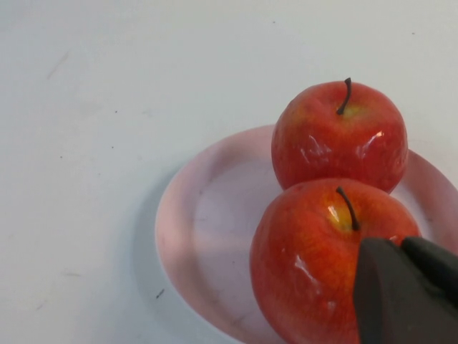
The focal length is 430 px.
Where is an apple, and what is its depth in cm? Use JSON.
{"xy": [340, 129], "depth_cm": 22.7}
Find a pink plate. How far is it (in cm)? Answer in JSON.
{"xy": [215, 201], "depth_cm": 29.9}
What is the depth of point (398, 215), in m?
0.187
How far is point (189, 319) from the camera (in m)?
0.236
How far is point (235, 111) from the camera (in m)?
0.379
